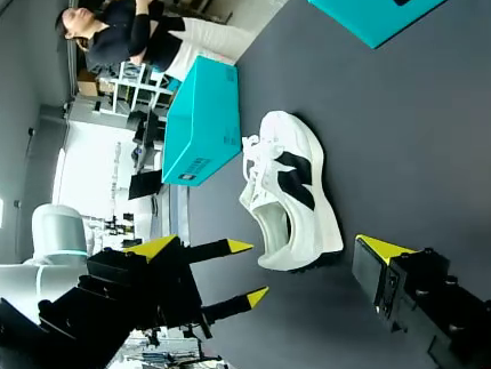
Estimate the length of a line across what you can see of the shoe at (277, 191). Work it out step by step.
True size: about 13.2 cm
Edges: (240, 200), (321, 182)
Size in pixels = sqrt((321 - 240)^2 + (200 - 182)^2) = 83 px
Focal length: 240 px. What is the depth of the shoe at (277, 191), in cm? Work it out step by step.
Depth = focal length * true size / size in pixels = 240 * 13.2 / 83 = 38.2 cm
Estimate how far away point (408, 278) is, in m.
0.06
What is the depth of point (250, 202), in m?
0.37
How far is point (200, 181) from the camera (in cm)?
83.4
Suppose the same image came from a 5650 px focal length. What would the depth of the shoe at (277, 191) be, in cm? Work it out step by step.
Depth = focal length * true size / size in pixels = 5650 * 13.2 / 83 = 898.6 cm
